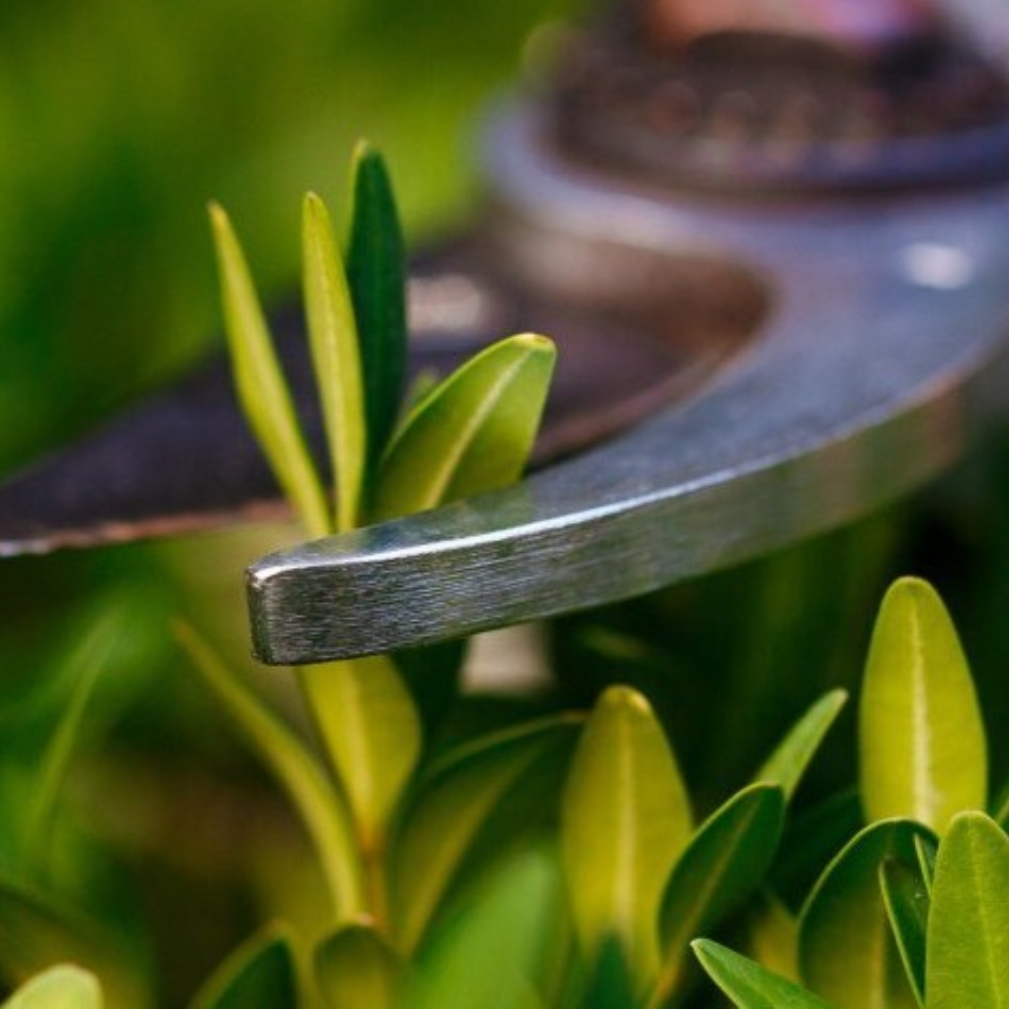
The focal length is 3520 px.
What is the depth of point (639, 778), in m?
0.17
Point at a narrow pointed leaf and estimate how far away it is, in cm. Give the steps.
Position in the image: (333, 356)
Endpoints: (311, 194), (354, 526)
Size in pixels = sqrt((354 - 311)**2 + (526 - 194)**2) = 335 px
True size ~ 1.6 cm
Depth = focal length * true size / size in pixels = 3520 * 1.6 / 335 = 16.8 cm
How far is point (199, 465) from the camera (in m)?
0.18
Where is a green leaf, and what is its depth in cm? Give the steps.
Position in the image: (379, 301)
Endpoints: (371, 147), (375, 484)
Size in pixels = sqrt((375 - 371)**2 + (484 - 147)**2) = 337 px
True size ~ 1.6 cm
Depth = focal length * true size / size in pixels = 3520 * 1.6 / 337 = 16.7 cm
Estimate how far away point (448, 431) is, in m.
0.17
